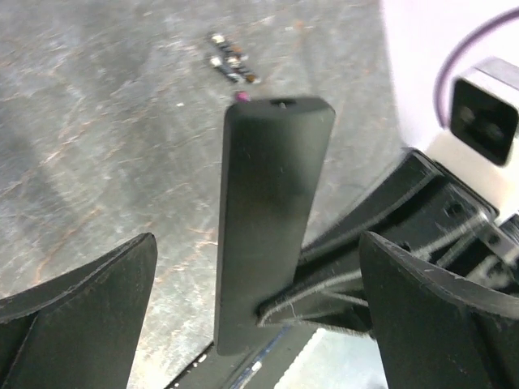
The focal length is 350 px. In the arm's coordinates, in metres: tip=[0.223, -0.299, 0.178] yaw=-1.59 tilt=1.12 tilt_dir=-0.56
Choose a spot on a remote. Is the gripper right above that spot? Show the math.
Remote: pixel (269, 211)
Going straight down, the gripper lands at: (256, 239)
Gap right in the picture ≈ -0.008 m (measured in the arm's xy plane; from this camera angle, the point appears right of the landing spot)
Gap up in the picture ≈ 0.013 m
Picture right, in the arm's axes = (cos(yaw), sin(yaw)) = (cos(-1.59), sin(-1.59)) = (-0.019, -1.000)
Picture up, in the arm's axes = (-sin(yaw), cos(yaw)) = (1.000, -0.019)
Move = gap right × picture right + gap up × picture up = -0.008 × (-0.019, -1.000) + 0.013 × (1.000, -0.019) = (0.013, 0.008) m
New position = tip + move = (0.223, -0.299) + (0.013, 0.008) = (0.236, -0.291) m
Distance to move = √(0.013² + 0.008²) = 0.015 m
Lined up (within 0.02 m)? 0.015 < 0.02, so yes
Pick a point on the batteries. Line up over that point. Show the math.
Batteries: pixel (231, 65)
Going straight down, the gripper lands at: (256, 239)
Gap right in the picture ≈ 0.126 m (measured in the arm's xy plane; from this camera angle, the point appears left of the landing spot)
Gap up in the picture ≈ 0.147 m
Picture right, in the arm's axes = (cos(yaw), sin(yaw)) = (cos(-1.59), sin(-1.59)) = (-0.019, -1.000)
Picture up, in the arm's axes = (-sin(yaw), cos(yaw)) = (1.000, -0.019)
Move = gap right × picture right + gap up × picture up = 0.126 × (-0.019, -1.000) + 0.147 × (1.000, -0.019) = (0.145, -0.129) m
New position = tip + move = (0.223, -0.299) + (0.145, -0.129) = (0.368, -0.428) m
Distance to move = √(0.145² + (-0.129)²) = 0.194 m
Lined up already (within 0.02 m)? 0.194 ≥ 0.02, so no
